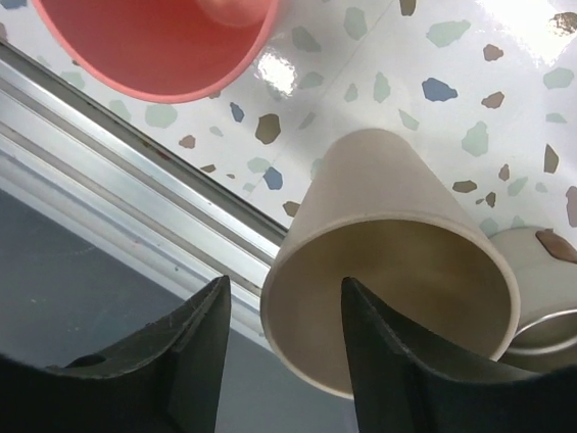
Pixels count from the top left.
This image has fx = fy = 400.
Operator: Which direction, right or left, is a sideways-moving arm going if it passes over the tall beige cup at (375, 214) before the pink cup at (161, 44)?
Robot: left
Operator: If a robot asked for the leftmost of the pink cup at (161, 44) and the tall beige cup at (375, 214) picked the pink cup at (161, 44), did it make a mistake?
Robot: no
